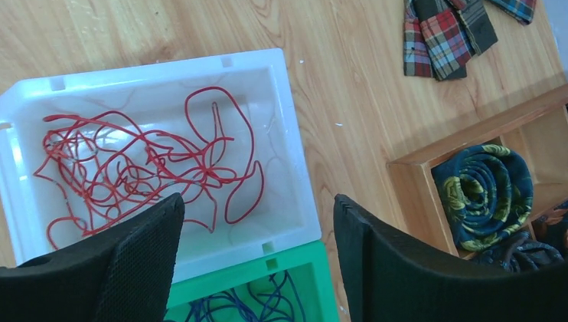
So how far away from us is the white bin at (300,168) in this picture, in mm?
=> 202 mm
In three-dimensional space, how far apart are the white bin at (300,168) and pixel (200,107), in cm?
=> 9.3 cm
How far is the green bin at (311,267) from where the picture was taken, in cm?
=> 20.2 cm
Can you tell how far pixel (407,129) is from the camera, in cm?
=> 32.0 cm
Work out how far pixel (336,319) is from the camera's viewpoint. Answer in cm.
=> 20.7 cm
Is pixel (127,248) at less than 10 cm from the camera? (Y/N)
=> Y
